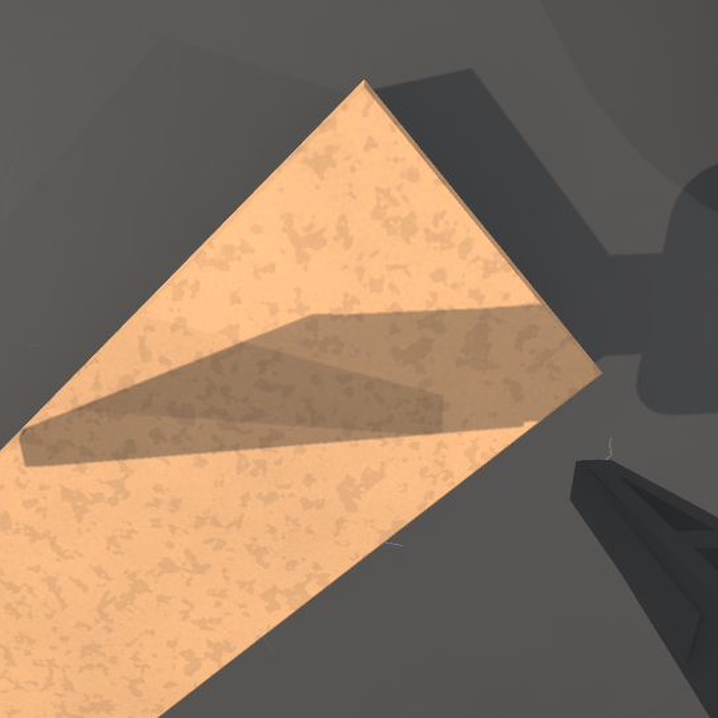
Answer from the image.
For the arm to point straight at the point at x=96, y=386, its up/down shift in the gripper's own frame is 1.2 centimetres up.
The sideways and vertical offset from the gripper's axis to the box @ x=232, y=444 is 0.7 centimetres to the left and 0.0 centimetres up.
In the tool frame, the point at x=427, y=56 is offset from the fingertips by 2.8 centimetres to the right, 6.5 centimetres up and 3.9 centimetres forward.
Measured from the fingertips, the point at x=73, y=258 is 6.1 centimetres away.
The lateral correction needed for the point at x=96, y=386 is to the left.
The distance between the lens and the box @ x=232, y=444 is 10.0 centimetres.
